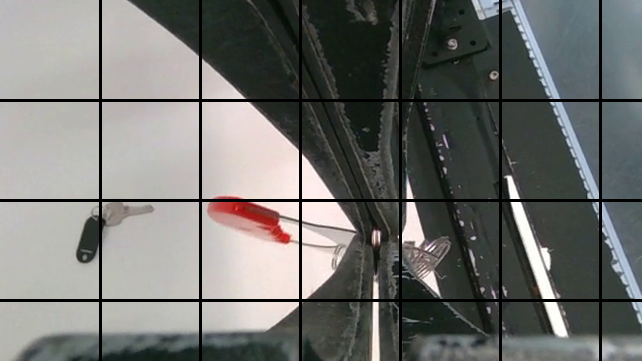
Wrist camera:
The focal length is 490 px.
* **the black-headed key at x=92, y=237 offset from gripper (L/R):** 287 mm left.
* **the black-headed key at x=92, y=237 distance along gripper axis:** 190 mm.
